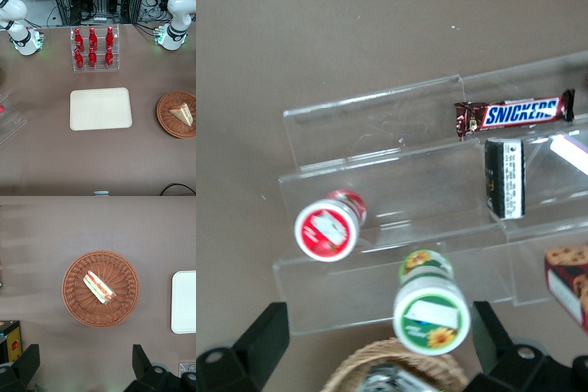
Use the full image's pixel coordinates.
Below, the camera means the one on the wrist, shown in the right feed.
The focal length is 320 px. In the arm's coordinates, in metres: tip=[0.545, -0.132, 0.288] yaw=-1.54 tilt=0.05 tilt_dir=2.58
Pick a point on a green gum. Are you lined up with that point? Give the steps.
Green gum: at (432, 309)
Where the gripper would land: (401, 198)
Gap right in the picture ≈ 0.029 m
Gap up in the picture ≈ -0.037 m
Picture right, in the arm's axes = (cos(yaw), sin(yaw)) = (cos(-1.54), sin(-1.54)) = (0.031, -1.000)
Picture up, in the arm's axes = (-sin(yaw), cos(yaw)) = (1.000, 0.031)
Move = gap right × picture right + gap up × picture up = 0.029 × (0.031, -1.000) + (-0.037) × (1.000, 0.031) = (-0.036, -0.030) m
New position = tip + move = (0.545, -0.132) + (-0.036, -0.030) = (0.509, -0.162) m
Distance to move = √((-0.036)² + (-0.030)²) = 0.047 m
Lined up (within 0.02 m)? 0.047 ≥ 0.02, so no
